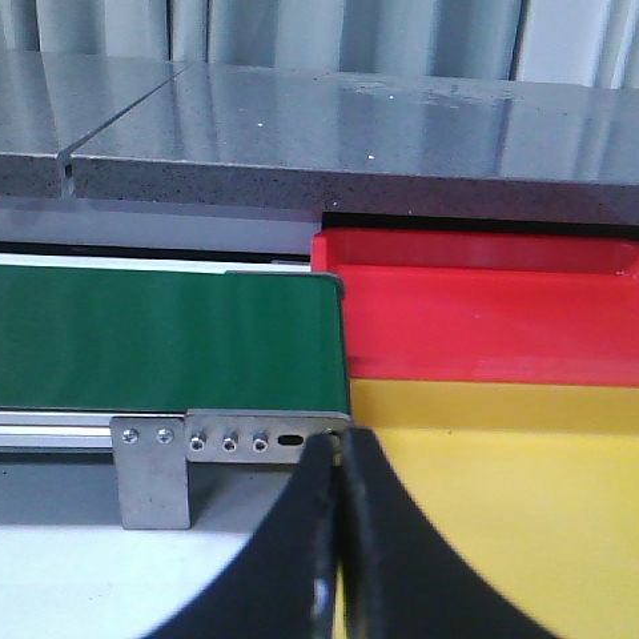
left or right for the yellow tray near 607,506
right
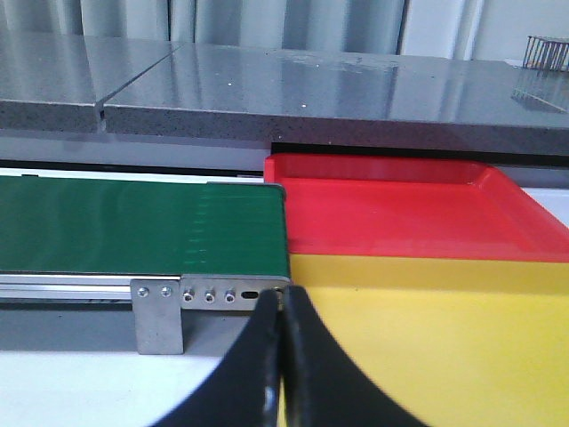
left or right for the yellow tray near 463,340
right
